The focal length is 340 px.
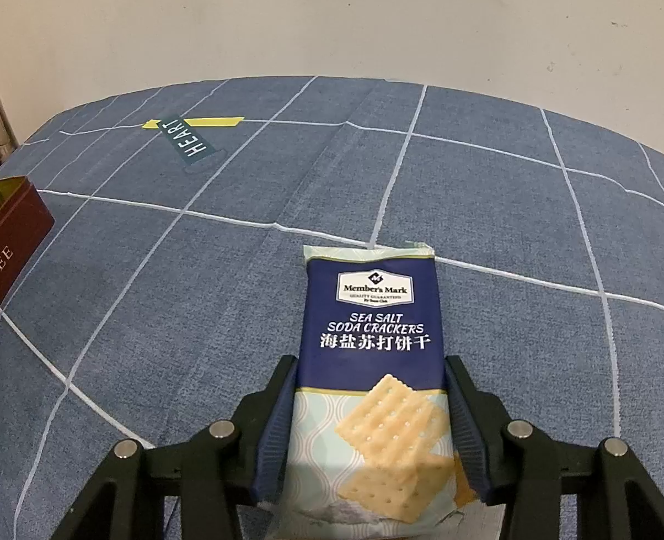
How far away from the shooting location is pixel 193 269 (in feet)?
0.554

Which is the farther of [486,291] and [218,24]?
[218,24]

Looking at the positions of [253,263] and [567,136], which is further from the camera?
[567,136]

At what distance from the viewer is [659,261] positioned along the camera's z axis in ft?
0.464

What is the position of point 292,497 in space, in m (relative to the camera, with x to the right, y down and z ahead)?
(-0.014, 0.067, 0.083)

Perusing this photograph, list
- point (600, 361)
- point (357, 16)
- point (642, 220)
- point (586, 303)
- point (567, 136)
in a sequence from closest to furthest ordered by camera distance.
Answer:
point (600, 361), point (586, 303), point (642, 220), point (567, 136), point (357, 16)

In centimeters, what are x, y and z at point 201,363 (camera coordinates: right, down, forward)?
(-5.6, 3.9, 13.3)

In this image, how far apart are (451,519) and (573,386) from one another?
76 millimetres

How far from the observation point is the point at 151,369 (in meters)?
0.132

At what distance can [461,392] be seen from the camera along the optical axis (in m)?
0.089

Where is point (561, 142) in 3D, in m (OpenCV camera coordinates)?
(0.200, -0.116, 0.234)

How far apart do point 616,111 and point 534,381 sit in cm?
33.5

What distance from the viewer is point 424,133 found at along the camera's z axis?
0.794ft

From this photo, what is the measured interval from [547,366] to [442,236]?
85mm

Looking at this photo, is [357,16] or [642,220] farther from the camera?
[357,16]

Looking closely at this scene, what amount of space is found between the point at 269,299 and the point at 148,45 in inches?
19.04

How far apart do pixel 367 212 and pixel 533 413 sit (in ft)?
0.430

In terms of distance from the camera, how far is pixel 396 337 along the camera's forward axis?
116 millimetres

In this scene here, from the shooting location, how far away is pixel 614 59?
20.1 centimetres

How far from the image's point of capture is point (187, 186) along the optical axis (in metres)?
0.221

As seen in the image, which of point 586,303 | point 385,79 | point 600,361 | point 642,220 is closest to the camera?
point 600,361

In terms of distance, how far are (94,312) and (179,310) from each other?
0.061 meters

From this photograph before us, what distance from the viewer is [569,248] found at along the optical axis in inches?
6.14
